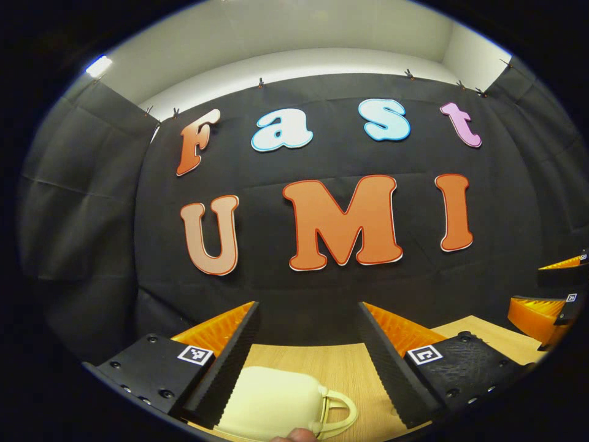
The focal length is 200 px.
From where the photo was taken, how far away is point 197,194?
2.409 ft

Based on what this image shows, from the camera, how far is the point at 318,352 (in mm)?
590

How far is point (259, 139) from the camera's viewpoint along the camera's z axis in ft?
2.259

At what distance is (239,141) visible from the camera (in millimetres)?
707

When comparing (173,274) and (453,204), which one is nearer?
(453,204)

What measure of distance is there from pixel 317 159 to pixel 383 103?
404mm

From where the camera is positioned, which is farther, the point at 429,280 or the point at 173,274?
the point at 173,274

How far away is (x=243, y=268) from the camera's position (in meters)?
0.680

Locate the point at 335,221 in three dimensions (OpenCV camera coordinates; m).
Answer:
(0.131, 0.001, 0.620)

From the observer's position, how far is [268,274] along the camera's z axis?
663mm

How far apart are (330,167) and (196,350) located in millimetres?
655

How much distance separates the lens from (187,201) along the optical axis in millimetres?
745

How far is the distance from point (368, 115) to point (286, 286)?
780 millimetres

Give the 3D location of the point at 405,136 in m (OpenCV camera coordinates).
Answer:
(0.399, -0.358, 0.576)

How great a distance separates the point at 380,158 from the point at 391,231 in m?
0.287

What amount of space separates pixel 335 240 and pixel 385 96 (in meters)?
0.701

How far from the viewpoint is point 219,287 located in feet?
2.285

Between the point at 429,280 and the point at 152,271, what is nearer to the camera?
the point at 429,280

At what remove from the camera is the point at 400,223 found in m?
0.578

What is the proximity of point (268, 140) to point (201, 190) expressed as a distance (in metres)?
0.348

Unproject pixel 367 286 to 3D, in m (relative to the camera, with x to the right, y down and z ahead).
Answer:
(0.245, 0.255, 0.601)
